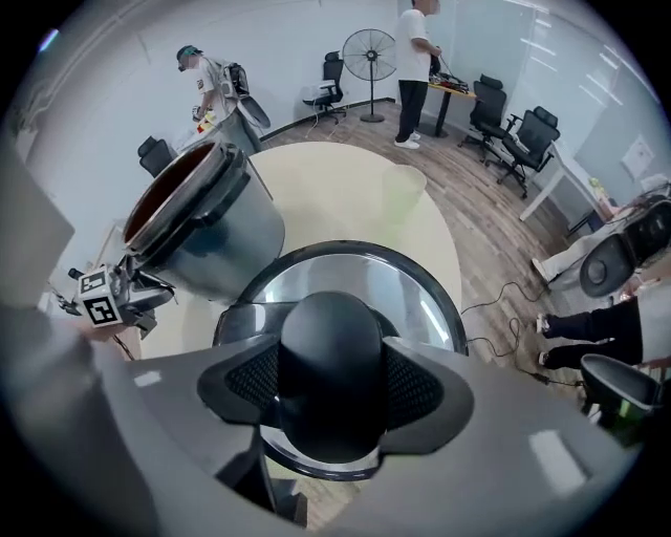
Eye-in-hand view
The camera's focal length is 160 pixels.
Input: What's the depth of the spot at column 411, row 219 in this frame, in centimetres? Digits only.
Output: 32.6
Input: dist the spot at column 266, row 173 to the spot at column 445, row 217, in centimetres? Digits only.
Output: 137.6
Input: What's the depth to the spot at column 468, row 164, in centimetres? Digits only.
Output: 144.5
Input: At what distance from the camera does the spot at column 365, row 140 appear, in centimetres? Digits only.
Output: 180.2
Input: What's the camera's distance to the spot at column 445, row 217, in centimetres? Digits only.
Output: 117.3
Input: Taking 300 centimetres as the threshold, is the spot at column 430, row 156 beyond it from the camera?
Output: Nope
